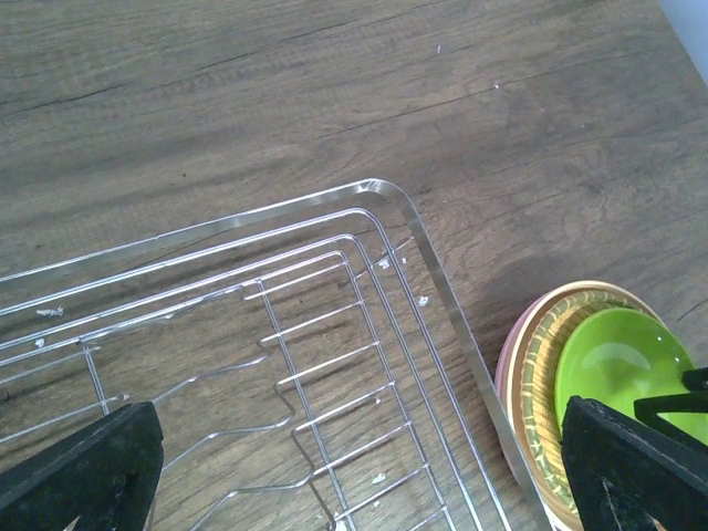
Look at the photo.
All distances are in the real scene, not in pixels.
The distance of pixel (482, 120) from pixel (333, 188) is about 17 cm.
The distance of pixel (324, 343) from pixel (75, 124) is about 24 cm.
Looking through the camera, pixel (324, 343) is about 32 cm away.
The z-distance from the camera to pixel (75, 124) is 31 cm.
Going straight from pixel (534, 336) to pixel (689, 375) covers 14 cm.
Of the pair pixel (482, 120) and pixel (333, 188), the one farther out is pixel (482, 120).
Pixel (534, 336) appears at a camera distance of 32 cm.
